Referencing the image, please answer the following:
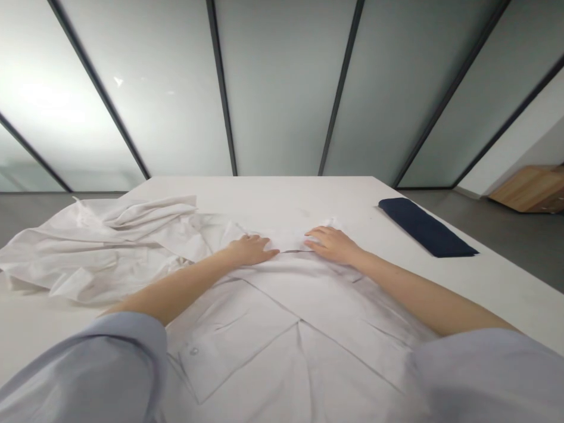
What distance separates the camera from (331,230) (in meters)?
0.45

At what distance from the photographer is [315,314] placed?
330 millimetres

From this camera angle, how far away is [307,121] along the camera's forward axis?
70.46 inches

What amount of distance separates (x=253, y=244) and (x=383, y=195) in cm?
69.2

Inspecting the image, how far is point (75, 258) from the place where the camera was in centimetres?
36.6

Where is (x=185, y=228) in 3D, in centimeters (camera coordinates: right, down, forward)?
(-25.8, 5.9, 48.5)

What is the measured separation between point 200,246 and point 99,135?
7.741ft

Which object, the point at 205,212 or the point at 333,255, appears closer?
the point at 333,255

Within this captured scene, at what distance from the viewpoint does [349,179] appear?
1033 mm

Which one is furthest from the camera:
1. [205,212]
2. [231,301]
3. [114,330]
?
[205,212]

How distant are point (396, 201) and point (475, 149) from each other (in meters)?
2.61

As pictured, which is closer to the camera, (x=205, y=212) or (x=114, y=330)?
(x=114, y=330)

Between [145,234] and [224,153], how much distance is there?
1779mm

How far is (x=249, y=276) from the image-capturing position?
400mm

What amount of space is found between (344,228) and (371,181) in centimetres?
58.6

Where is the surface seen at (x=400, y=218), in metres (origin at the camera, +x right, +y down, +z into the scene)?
(0.403, 0.031, 0.652)

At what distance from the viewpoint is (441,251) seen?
1.694 feet

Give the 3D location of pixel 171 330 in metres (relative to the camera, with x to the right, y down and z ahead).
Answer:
(-0.186, 0.265, 0.299)

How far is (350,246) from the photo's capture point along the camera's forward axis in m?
0.39

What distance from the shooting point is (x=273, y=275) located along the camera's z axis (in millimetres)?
405

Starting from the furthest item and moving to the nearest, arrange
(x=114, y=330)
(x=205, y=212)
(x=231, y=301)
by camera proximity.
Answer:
1. (x=205, y=212)
2. (x=231, y=301)
3. (x=114, y=330)

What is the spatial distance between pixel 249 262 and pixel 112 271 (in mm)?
295
